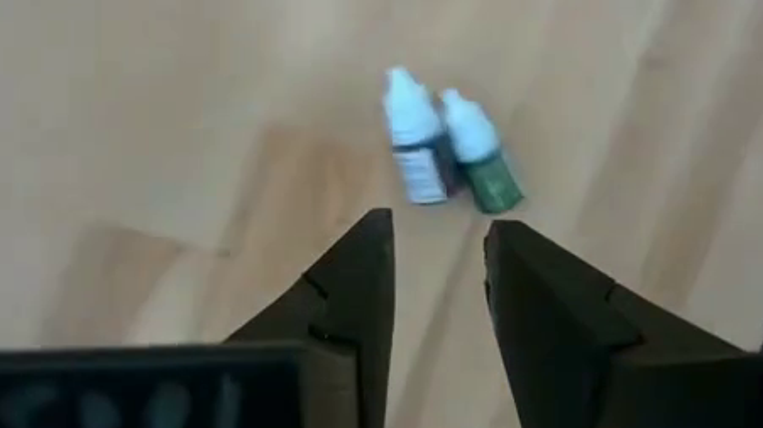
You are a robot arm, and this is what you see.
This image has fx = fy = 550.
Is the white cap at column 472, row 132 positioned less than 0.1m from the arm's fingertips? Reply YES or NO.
YES
